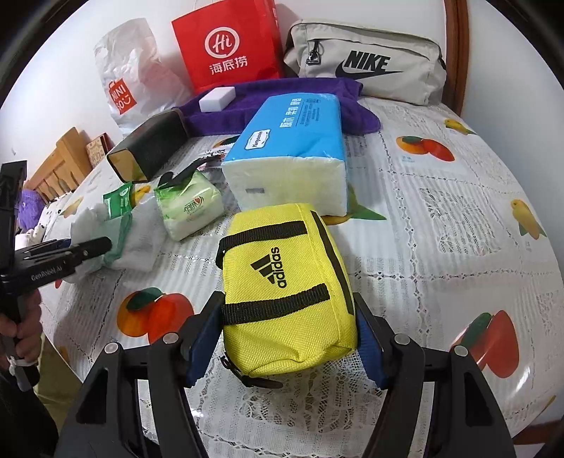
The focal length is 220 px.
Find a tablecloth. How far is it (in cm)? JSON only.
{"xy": [458, 225], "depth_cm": 14.5}
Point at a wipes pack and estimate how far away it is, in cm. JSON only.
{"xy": [190, 210], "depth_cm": 16.0}
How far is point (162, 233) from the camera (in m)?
0.184
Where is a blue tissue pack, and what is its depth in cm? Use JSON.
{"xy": [292, 154], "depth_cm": 13.3}
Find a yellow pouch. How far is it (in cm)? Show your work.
Location: (286, 292)
Opposite edges: (225, 298), (348, 280)
Size in pixels = sqrt((348 - 225)**2 + (298 - 280)**2) = 124 px
Physical size ~ 6.4 cm
Depth = focal length * physical size / size in pixels = 220 * 6.4 / 124 = 11.4 cm
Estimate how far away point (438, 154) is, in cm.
21.1
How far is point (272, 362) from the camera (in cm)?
8.5
